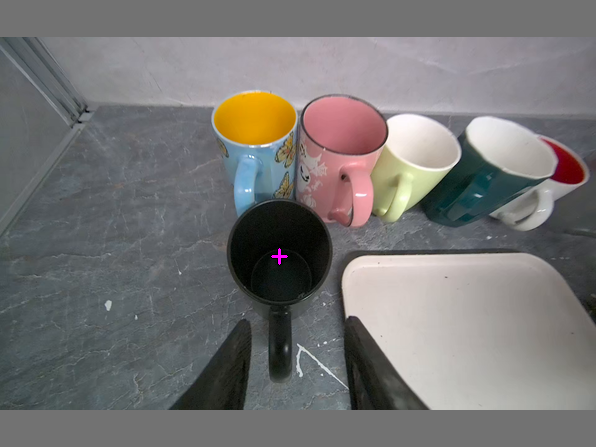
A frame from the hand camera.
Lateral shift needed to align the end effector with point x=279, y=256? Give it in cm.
Left: 1.9 centimeters.
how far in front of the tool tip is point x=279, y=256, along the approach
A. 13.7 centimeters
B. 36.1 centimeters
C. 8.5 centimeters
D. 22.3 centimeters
A
